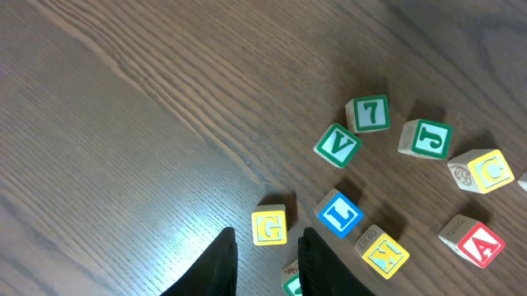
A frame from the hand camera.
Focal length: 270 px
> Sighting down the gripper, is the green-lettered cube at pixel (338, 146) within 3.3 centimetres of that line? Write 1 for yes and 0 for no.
0
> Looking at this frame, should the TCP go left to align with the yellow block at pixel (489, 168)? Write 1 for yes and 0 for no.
0
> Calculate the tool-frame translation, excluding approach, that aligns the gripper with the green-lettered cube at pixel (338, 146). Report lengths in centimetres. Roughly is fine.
right 6 centimetres, then down 3 centimetres
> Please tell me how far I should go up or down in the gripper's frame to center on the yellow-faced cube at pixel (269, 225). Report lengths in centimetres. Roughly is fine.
down 10 centimetres
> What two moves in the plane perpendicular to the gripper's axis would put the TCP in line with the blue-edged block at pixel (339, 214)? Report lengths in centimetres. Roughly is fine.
right 7 centimetres, then down 8 centimetres
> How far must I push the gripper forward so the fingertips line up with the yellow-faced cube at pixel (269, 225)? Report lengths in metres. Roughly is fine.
approximately 0.11 metres
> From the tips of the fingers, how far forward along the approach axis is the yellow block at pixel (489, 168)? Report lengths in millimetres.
approximately 124 millimetres
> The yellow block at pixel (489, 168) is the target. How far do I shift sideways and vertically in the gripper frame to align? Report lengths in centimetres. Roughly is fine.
right 19 centimetres, then down 4 centimetres
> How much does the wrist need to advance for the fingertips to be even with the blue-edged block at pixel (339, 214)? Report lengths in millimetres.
approximately 115 millimetres
